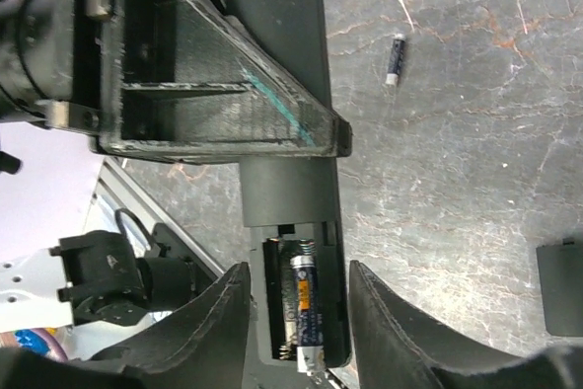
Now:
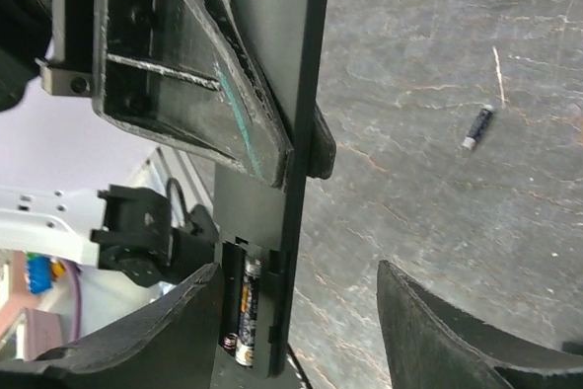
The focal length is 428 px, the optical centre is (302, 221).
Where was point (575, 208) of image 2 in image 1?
[511, 113]
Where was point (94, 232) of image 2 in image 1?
[60, 292]
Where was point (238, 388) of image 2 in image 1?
[256, 387]
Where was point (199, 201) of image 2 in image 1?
[157, 220]
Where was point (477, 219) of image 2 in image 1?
[423, 153]
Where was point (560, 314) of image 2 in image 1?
[527, 221]
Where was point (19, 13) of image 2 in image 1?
moved
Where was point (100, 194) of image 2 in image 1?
[52, 251]
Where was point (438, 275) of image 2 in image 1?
[404, 220]
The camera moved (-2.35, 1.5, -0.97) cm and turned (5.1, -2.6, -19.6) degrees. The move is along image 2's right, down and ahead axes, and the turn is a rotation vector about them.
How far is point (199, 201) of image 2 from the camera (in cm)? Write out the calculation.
Match in image 1: (157, 220)
Lens distortion: small
Corrected for the turn = (157, 220) rotated by (-5.1, 2.6, 19.6) degrees = (180, 213)
Shift in x = 180 - 199 = -19 px
Pixels from centre = 180 - 302 = -122 px
Depth = (focal length × move right - pixels from centre × move ahead) / shift = (428 × (-2.35) - (-122) × (-0.97)) / (-19) = (-1005.8 - 118.34) / (-19) = -1124.14 / (-19) = 59.2 cm
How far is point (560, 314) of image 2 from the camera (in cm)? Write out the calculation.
Match in image 1: (527, 221)
Lens distortion: small
Corrected for the turn = (527, 221) rotated by (-5.1, 2.6, 19.6) degrees = (535, 341)
Shift in y = 341 - 314 = 27 px
Pixels from centre = 341 - 221 = 120 px
Depth = (focal length × move down - pixels from centre × move ahead) / shift = (428 × 1.5 - 120 × (-0.97)) / 27 = (642 - (-116.4)) / 27 = 758.4 / 27 = 28.1 cm
